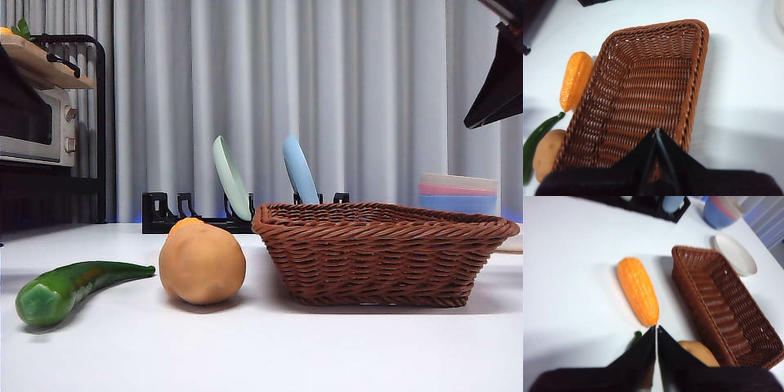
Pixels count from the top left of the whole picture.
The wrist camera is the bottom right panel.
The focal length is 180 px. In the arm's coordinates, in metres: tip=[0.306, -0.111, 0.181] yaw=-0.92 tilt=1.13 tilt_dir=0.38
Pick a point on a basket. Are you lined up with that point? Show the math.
Basket: pixel (727, 314)
Spot straight below the gripper: (596, 386)
Offset right in the image ≈ 0.273 m
Offset up in the image ≈ 0.187 m
Image right, in the arm's axes = (cos(yaw), sin(yaw)) = (cos(-0.92), sin(-0.92)) = (0.606, -0.796)
Image up, in the arm's axes = (-sin(yaw), cos(yaw)) = (0.796, 0.606)
Move = offset right × image right + offset up × image up = 0.273 × (0.606, -0.796) + 0.187 × (0.796, 0.606) = (0.314, -0.104) m
Target = tip + move = (0.306, -0.111) + (0.314, -0.104) = (0.620, -0.215) m
Length of the move = √(0.314² + (-0.104)²) = 0.331 m
Lined up (within 0.02 m)? 0.331 ≥ 0.02, so no
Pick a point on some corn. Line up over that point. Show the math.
Corn: pixel (638, 290)
Spot straight below the gripper: (596, 386)
Offset right in the image ≈ 0.029 m
Offset up in the image ≈ 0.144 m
Image right, in the arm's axes = (cos(yaw), sin(yaw)) = (cos(-0.92), sin(-0.92)) = (0.606, -0.796)
Image up, in the arm's axes = (-sin(yaw), cos(yaw)) = (0.796, 0.606)
Move = offset right × image right + offset up × image up = 0.029 × (0.606, -0.796) + 0.144 × (0.796, 0.606) = (0.132, 0.064) m
Target = tip + move = (0.306, -0.111) + (0.132, 0.064) = (0.438, -0.047) m
Length of the move = √(0.132² + 0.064²) = 0.147 m
Lined up already (within 0.02 m)? 0.147 ≥ 0.02, so no
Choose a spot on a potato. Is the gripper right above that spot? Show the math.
Potato: pixel (698, 353)
Spot straight below the gripper: (596, 386)
Offset right in the image ≈ 0.127 m
Offset up in the image ≈ 0.046 m
Image right, in the arm's axes = (cos(yaw), sin(yaw)) = (cos(-0.92), sin(-0.92)) = (0.606, -0.796)
Image up, in the arm's axes = (-sin(yaw), cos(yaw)) = (0.796, 0.606)
Move = offset right × image right + offset up × image up = 0.127 × (0.606, -0.796) + 0.046 × (0.796, 0.606) = (0.114, -0.073) m
Target = tip + move = (0.306, -0.111) + (0.114, -0.073) = (0.420, -0.184) m
Length of the move = √(0.114² + (-0.073)²) = 0.135 m
Lined up (within 0.02 m)? 0.135 ≥ 0.02, so no
